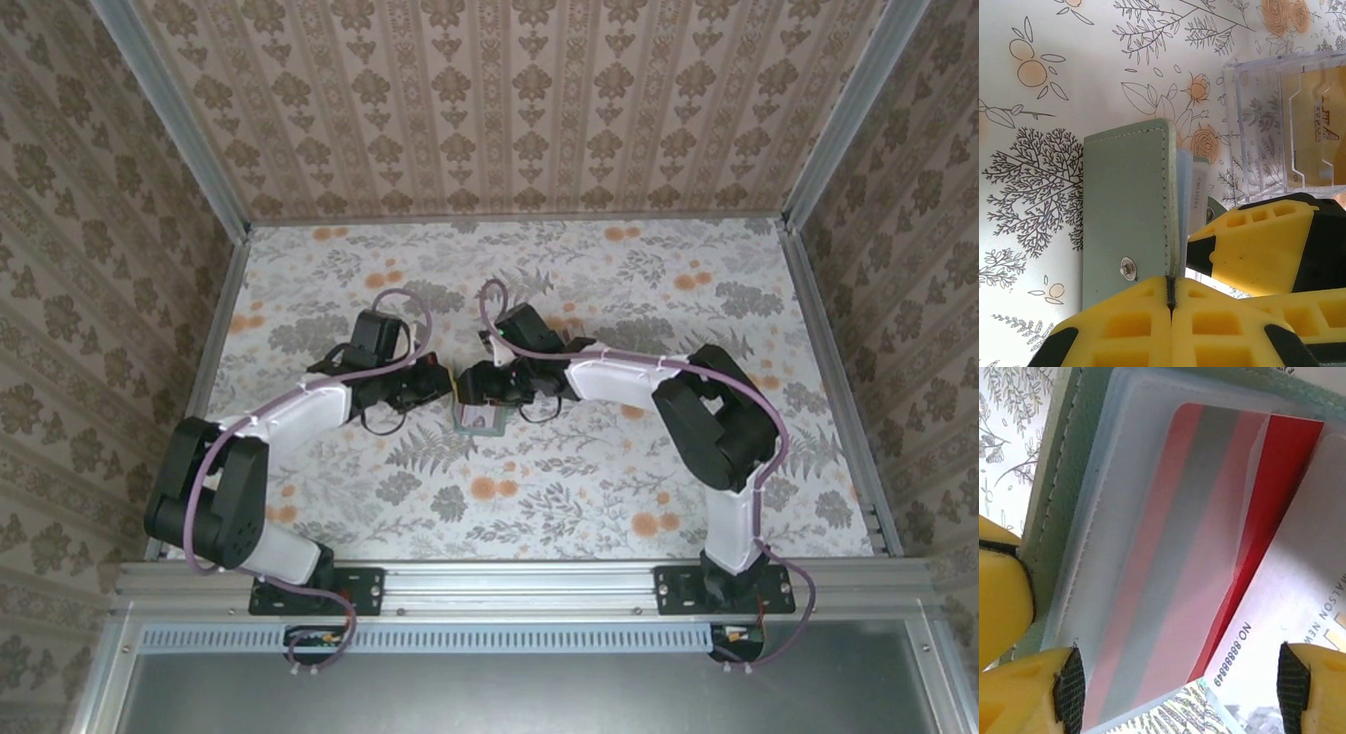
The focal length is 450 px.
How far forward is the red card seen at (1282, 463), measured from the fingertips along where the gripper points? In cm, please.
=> Roughly 3.4 cm
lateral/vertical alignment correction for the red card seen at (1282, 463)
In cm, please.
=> 2.5 cm right, 3.2 cm up
